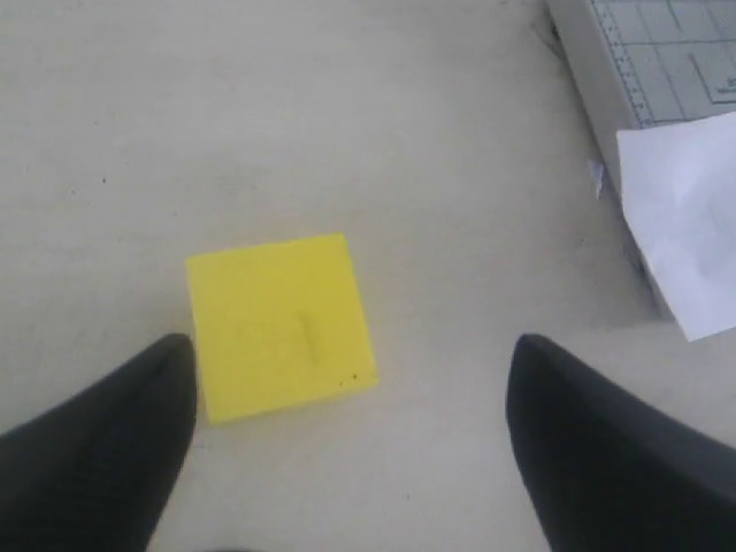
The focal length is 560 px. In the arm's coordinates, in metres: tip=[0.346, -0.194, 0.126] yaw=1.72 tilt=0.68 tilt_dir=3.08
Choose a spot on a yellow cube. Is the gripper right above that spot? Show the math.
Yellow cube: pixel (282, 323)
Going straight down, the gripper lands at: (317, 415)
Gap right in the image ≈ -0.018 m
Gap up in the image ≈ 0.030 m
Image right, in the arm's axes = (cos(yaw), sin(yaw)) = (cos(1.72), sin(1.72)) = (-0.149, 0.989)
Image up, in the arm's axes = (-sin(yaw), cos(yaw)) = (-0.989, -0.149)
Move = gap right × image right + gap up × image up = -0.018 × (-0.149, 0.989) + 0.030 × (-0.989, -0.149) = (-0.027, -0.022) m
Target = tip + move = (0.346, -0.194) + (-0.027, -0.022) = (0.319, -0.216) m
Distance to move = √((-0.027)² + (-0.022)²) = 0.035 m
Lined up (within 0.02 m)? 0.035 ≥ 0.02, so no
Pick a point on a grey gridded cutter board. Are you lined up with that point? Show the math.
Grey gridded cutter board: pixel (679, 59)
Going straight down, the gripper lands at: (317, 415)
Gap right in the image ≈ 0.196 m
Gap up in the image ≈ 0.192 m
Image right, in the arm's axes = (cos(yaw), sin(yaw)) = (cos(1.72), sin(1.72)) = (-0.149, 0.989)
Image up, in the arm's axes = (-sin(yaw), cos(yaw)) = (-0.989, -0.149)
Move = gap right × image right + gap up × image up = 0.196 × (-0.149, 0.989) + 0.192 × (-0.989, -0.149) = (-0.219, 0.165) m
Target = tip + move = (0.346, -0.194) + (-0.219, 0.165) = (0.127, -0.029) m
Distance to move = √((-0.219)² + 0.165²) = 0.274 m
Lined up (within 0.02 m)? 0.274 ≥ 0.02, so no
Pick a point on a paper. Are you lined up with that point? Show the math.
Paper: pixel (684, 220)
Going straight down, the gripper lands at: (317, 415)
Gap right in the image ≈ 0.172 m
Gap up in the image ≈ 0.091 m
Image right, in the arm's axes = (cos(yaw), sin(yaw)) = (cos(1.72), sin(1.72)) = (-0.149, 0.989)
Image up, in the arm's axes = (-sin(yaw), cos(yaw)) = (-0.989, -0.149)
Move = gap right × image right + gap up × image up = 0.172 × (-0.149, 0.989) + 0.091 × (-0.989, -0.149) = (-0.116, 0.157) m
Target = tip + move = (0.346, -0.194) + (-0.116, 0.157) = (0.230, -0.037) m
Distance to move = √((-0.116)² + 0.157²) = 0.195 m
Lined up (within 0.02 m)? 0.195 ≥ 0.02, so no
